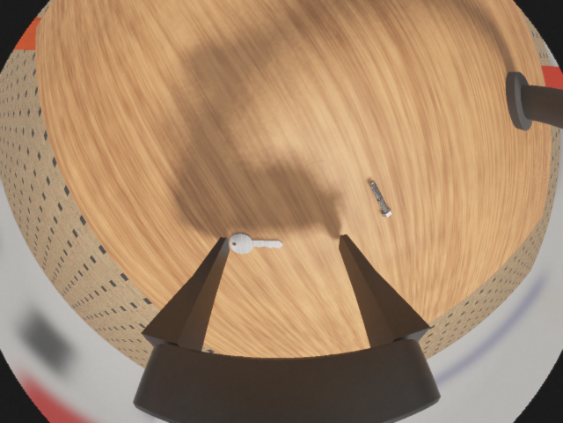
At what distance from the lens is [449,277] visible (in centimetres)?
21.6

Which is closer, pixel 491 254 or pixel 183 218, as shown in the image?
pixel 183 218

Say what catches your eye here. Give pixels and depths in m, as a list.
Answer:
- bolt (379,198): 0.155 m
- key (249,242): 0.177 m

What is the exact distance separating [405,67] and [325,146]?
108 millimetres

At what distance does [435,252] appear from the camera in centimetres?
19.2

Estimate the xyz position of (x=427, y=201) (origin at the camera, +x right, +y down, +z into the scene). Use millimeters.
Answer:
(153, -11, 164)

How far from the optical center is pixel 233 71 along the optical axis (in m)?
0.119

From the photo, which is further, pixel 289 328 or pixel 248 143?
pixel 289 328

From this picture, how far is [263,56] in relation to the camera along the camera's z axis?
0.115m

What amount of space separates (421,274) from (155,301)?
0.384 metres

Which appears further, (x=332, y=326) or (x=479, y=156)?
(x=332, y=326)

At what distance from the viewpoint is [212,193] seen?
160 millimetres

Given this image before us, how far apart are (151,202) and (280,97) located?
15.2 centimetres

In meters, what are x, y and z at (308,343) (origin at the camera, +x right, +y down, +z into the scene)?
(0.044, 0.213, 0.265)

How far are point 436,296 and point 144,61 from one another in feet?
1.616

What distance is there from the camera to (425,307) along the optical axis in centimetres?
24.5

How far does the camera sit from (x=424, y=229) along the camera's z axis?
17.8 centimetres

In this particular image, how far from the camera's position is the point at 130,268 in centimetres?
20.2
